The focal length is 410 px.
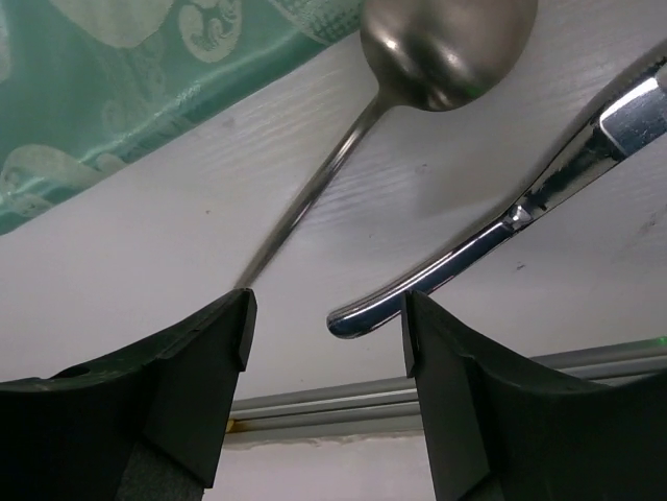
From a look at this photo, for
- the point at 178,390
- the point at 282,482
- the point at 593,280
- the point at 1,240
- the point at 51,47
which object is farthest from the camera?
the point at 282,482

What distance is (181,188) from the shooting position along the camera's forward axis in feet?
0.60

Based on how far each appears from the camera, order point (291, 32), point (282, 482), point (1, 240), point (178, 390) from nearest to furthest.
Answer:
point (178, 390)
point (291, 32)
point (1, 240)
point (282, 482)

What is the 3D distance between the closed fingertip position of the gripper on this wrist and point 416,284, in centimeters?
5.5

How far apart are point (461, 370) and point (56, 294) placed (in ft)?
0.86

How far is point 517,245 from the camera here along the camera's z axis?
0.546ft

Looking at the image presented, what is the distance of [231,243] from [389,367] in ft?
0.37

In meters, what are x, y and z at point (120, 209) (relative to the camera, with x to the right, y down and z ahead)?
(-0.108, -0.018, 0.197)

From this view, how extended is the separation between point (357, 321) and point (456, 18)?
0.14 m

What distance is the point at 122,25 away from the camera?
0.449 ft

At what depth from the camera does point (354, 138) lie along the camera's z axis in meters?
0.15

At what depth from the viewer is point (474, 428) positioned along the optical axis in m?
0.07

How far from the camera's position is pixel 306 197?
0.17 m

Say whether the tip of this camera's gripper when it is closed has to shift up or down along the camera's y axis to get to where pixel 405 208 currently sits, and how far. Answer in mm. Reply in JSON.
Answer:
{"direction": "up", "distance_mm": 35}

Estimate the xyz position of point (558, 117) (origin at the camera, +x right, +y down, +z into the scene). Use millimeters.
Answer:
(71, -43, 134)

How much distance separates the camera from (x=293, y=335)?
23.1 centimetres

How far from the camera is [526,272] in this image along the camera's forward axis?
0.17 metres

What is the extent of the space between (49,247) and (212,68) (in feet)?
0.53

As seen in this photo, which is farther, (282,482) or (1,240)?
(282,482)

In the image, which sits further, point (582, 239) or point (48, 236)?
point (48, 236)

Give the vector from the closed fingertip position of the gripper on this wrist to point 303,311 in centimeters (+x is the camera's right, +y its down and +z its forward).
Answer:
(-1.5, 1.5, 6.7)

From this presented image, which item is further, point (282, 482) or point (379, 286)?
point (282, 482)

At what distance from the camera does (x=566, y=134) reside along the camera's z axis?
0.14 meters

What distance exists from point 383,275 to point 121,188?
128 mm

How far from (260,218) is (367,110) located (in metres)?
0.07

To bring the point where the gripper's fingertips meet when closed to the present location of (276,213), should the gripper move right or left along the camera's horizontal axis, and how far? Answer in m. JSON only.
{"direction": "left", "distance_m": 0.023}

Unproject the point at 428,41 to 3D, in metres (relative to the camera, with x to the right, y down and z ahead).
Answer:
(0.025, -0.059, 0.116)
